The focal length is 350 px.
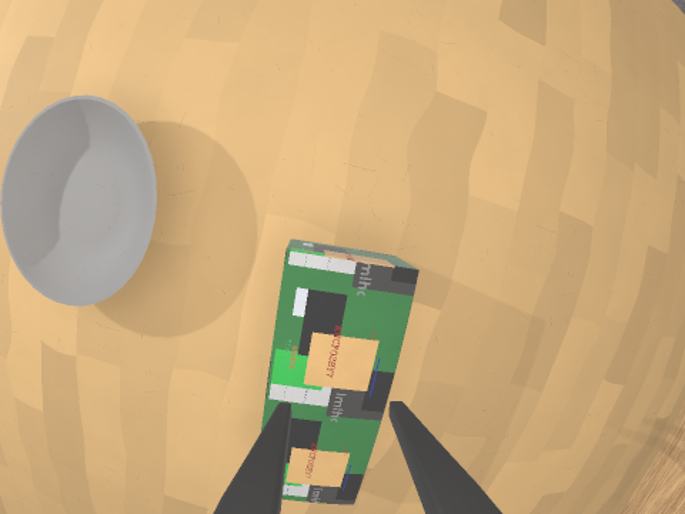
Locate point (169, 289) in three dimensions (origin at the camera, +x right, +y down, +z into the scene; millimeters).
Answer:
(-132, 25, 246)

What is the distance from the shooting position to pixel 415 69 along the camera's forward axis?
0.789 ft

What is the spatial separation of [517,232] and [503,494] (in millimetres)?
299

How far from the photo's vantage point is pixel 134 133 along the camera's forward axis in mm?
201

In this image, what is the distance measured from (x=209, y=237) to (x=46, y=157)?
0.162 metres

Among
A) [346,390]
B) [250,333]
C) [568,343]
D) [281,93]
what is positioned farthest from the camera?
[568,343]

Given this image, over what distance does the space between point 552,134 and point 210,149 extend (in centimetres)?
28.2

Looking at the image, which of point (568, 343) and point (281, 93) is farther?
point (568, 343)

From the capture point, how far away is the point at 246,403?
265 mm

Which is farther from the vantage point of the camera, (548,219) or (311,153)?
(548,219)

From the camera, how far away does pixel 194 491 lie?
0.904 feet

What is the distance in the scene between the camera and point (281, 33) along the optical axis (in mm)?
226

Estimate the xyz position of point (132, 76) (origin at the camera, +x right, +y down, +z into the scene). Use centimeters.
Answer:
(-16.3, -14.4, 21.8)

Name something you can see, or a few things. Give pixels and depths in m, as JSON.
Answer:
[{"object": "bowl", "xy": [79, 200], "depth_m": 0.223}, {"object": "box", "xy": [336, 361], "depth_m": 0.202}]

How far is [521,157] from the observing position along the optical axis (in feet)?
0.849

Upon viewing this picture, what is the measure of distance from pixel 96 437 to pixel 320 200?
0.316 m

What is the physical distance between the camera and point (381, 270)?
0.197 metres

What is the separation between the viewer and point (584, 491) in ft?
1.113
